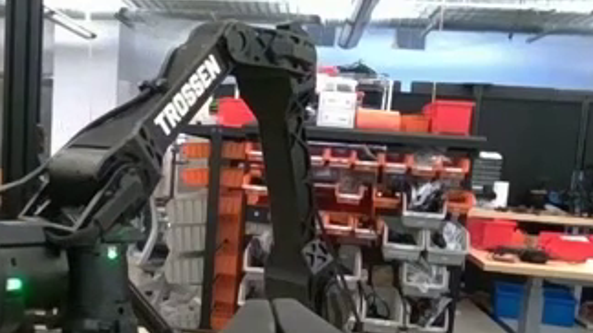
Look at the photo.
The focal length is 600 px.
1. distance camera the surface at (187, 315)
Report lengths in m.
I'd estimate 2.78 m.
2. Depth reading at the surface at (178, 72) in m?
The camera is 0.52 m from the surface at (178, 72).
3. Check whether the surface at (440, 324) lies at a greater depth than the surface at (418, 68).
No.
4. how much farther is the surface at (355, 107) compared to the surface at (66, 304)
Report lengths in m.
The surface at (355, 107) is farther by 1.93 m.
